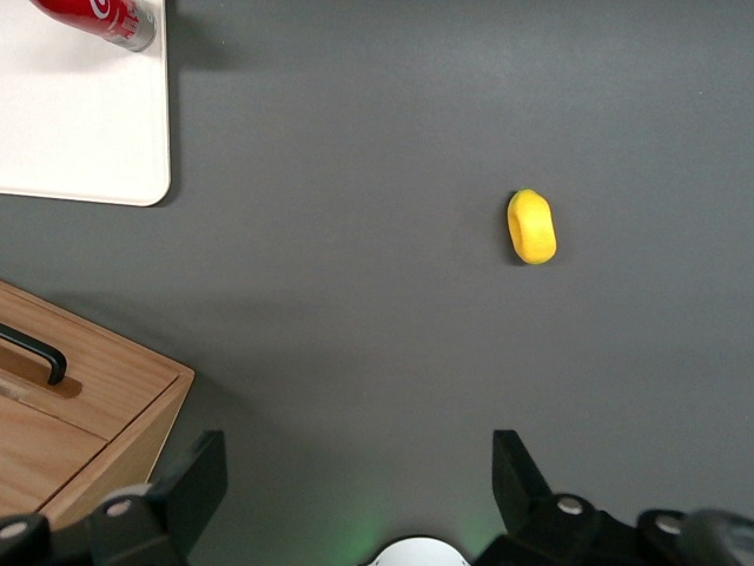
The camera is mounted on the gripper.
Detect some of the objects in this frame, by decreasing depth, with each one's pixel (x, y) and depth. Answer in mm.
- white tray: [84, 116]; 497 mm
- yellow toy: [530, 224]; 492 mm
- wooden drawer box: [103, 428]; 432 mm

